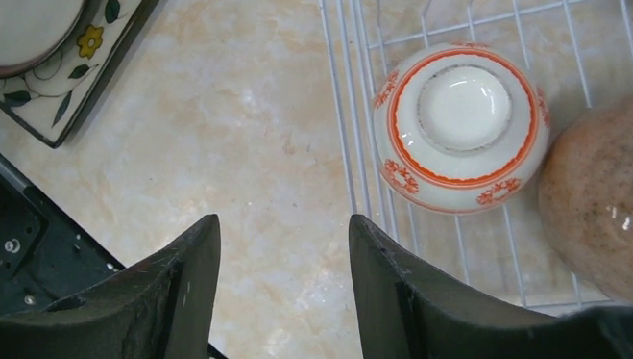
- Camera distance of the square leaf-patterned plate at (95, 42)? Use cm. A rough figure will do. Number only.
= 37
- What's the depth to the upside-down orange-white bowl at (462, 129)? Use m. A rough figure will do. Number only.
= 0.22
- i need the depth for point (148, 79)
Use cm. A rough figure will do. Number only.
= 37
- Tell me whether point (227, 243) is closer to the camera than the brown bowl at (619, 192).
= no
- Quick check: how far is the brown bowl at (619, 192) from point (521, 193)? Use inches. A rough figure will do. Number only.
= 3
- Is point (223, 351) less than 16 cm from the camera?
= no
